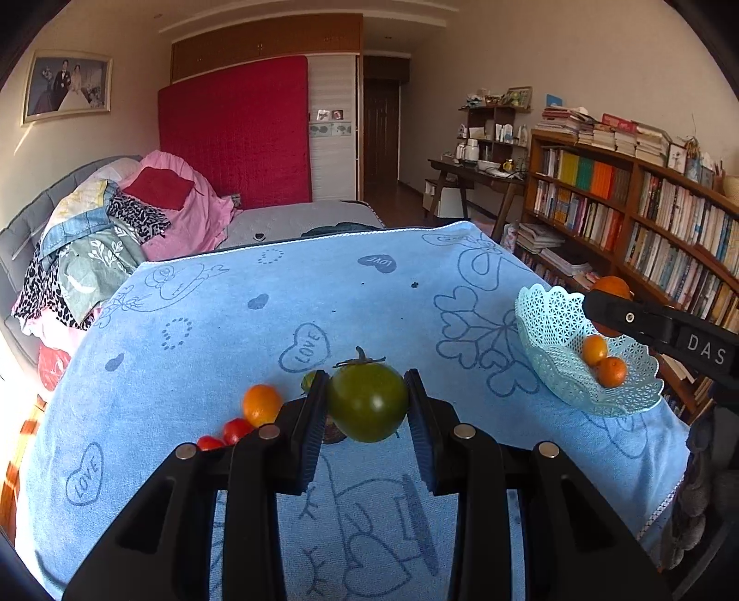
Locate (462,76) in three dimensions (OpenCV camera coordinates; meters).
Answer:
(1.083, -2.586, 2.303)

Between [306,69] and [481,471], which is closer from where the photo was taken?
[481,471]

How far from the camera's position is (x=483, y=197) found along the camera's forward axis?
97.78 inches

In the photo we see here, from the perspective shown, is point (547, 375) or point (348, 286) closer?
point (547, 375)

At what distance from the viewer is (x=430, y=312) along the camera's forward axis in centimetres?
37.2

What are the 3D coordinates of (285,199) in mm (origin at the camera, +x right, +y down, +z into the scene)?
(-878, -1137, 2849)

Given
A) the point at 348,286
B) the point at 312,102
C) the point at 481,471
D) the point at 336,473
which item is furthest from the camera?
the point at 312,102

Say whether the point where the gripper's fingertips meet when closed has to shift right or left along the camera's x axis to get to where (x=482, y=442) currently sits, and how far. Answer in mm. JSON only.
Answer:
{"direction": "right", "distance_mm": 34}

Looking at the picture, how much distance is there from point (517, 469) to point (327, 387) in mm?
76

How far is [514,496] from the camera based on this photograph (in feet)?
0.493

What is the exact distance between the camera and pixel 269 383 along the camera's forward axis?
271 millimetres

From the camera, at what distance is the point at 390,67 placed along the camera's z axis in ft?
11.970

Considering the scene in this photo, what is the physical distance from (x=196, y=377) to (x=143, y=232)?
1068 millimetres

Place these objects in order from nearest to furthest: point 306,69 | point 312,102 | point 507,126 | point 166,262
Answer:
point 166,262 → point 507,126 → point 306,69 → point 312,102

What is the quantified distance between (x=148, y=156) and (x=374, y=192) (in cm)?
346.6

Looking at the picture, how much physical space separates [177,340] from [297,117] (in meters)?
2.945

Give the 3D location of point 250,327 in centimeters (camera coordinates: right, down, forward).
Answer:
(-14.9, 2.8, 34.2)

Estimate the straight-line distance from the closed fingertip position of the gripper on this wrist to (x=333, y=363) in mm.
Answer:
173

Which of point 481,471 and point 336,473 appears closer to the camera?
point 481,471

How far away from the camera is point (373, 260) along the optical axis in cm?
50.4

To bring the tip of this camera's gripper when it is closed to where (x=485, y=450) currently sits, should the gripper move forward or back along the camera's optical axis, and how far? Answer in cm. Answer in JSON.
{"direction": "back", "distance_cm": 6.2}

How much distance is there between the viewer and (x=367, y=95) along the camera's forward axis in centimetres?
429.5

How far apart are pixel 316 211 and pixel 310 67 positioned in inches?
79.99

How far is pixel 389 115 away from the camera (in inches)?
181.70

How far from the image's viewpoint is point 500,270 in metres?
0.468

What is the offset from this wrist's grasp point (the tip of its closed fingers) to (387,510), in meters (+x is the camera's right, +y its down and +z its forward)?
(0.015, 0.117, 0.041)

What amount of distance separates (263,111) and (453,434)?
3.232 meters
